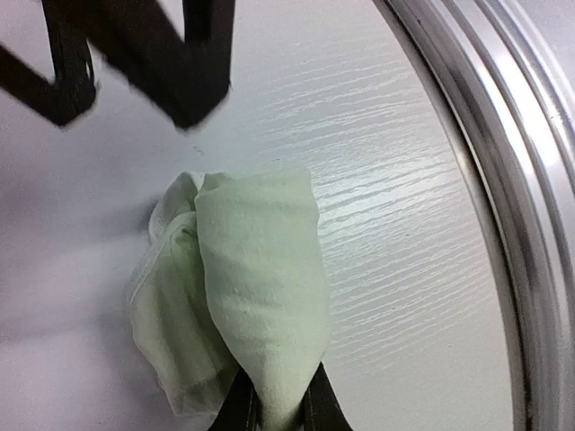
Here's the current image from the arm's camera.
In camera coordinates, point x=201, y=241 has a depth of 83 mm.
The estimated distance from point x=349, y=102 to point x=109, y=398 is 169 mm.
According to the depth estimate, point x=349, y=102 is 127 mm from the camera.
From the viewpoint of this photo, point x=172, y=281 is 94 mm away.
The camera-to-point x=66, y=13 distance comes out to 30 mm.
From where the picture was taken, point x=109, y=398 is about 102 mm away.
